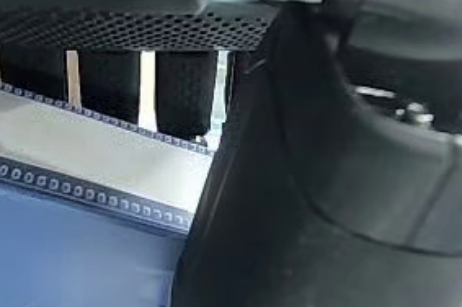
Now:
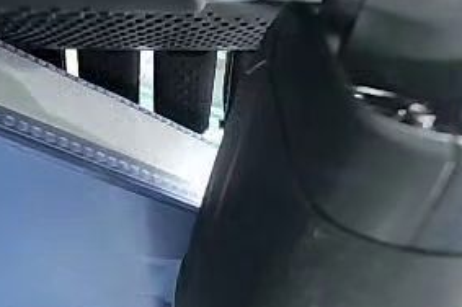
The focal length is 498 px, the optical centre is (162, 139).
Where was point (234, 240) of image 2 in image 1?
on the gripper
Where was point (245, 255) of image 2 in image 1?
on the gripper
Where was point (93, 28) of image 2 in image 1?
on the gripper
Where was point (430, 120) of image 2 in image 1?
on the gripper
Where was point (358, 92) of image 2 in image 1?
on the gripper
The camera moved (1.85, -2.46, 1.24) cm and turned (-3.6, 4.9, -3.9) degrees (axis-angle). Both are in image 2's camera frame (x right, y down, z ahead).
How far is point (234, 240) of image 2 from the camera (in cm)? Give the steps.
Same point in image 1: it moves with the camera, so can't triangulate
Estimated depth: about 6.5 cm
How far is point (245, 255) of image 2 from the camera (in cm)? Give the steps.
Same point in image 1: it moves with the camera, so can't triangulate
Estimated depth: about 6.3 cm
